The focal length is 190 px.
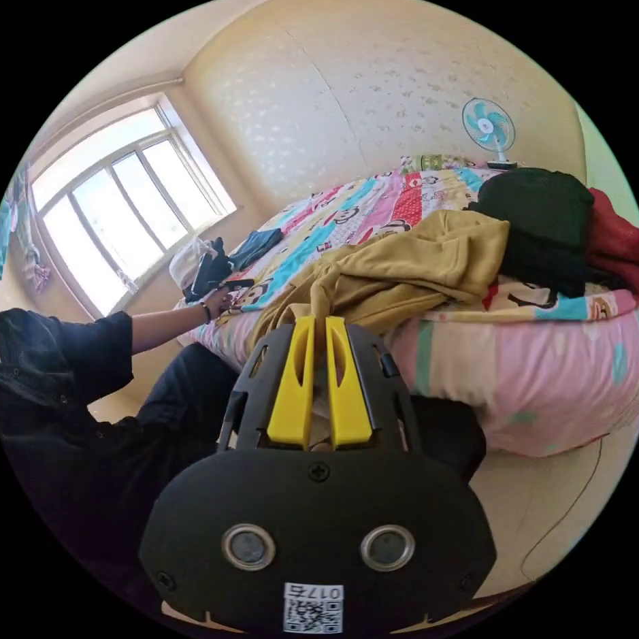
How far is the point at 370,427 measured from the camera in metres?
0.060

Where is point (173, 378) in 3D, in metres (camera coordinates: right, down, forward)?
(-0.416, 0.163, 0.436)

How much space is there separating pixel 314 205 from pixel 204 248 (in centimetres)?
82.9

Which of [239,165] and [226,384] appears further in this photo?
[239,165]

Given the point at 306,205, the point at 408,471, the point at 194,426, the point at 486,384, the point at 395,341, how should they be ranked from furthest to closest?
the point at 306,205
the point at 194,426
the point at 395,341
the point at 486,384
the point at 408,471

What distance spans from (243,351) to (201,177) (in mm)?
2200

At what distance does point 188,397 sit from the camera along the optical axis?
0.406 metres

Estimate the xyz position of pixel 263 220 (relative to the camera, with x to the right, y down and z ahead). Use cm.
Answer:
(-62.1, -111.0, 192.8)

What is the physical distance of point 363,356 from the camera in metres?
0.088

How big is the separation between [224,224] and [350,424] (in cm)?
208.1

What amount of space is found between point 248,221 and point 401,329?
2.080m

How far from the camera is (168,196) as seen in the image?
1.258 metres

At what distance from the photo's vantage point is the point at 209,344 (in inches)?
20.31

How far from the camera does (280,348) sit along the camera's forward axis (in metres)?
0.093

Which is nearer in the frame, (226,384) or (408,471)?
(408,471)

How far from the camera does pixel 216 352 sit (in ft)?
1.645

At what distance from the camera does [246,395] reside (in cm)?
7.2

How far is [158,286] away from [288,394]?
71.81 inches

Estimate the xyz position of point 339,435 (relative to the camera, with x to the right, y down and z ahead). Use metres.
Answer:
(0.007, 0.040, 0.058)

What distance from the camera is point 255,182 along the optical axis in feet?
5.539

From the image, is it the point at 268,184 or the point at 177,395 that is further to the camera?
the point at 268,184

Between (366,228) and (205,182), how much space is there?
6.615 feet

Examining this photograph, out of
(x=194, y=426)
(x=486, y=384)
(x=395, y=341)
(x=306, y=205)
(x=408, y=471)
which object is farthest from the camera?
(x=306, y=205)
